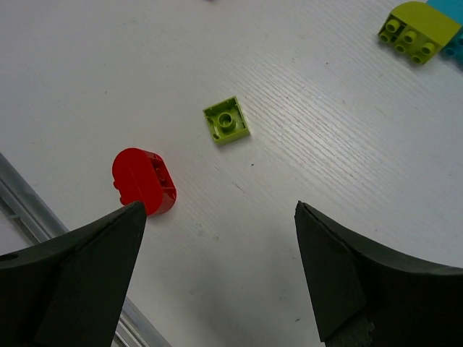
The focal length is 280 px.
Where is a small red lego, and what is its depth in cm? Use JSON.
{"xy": [140, 173], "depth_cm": 24.9}
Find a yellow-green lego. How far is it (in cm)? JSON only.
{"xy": [417, 29], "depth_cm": 21.2}
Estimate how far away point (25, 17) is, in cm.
32.0
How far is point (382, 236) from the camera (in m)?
0.237
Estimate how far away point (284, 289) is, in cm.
25.0
